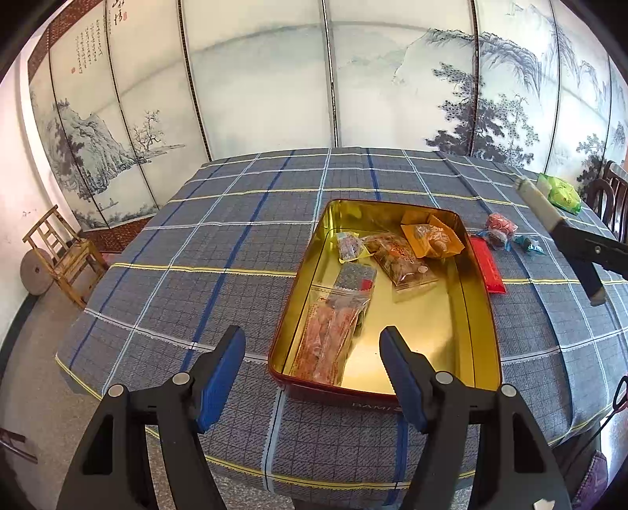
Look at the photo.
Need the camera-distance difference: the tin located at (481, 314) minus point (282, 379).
about 3.3 cm
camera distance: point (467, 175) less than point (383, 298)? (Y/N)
N
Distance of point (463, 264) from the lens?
about 24.2 cm
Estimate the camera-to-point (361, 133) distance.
about 74.7 cm
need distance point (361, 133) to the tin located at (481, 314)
about 73.6 cm
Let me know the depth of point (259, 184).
about 49.6 cm
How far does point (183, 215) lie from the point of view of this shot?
about 44.2 cm
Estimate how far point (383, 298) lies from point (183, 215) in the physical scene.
about 41.3 cm
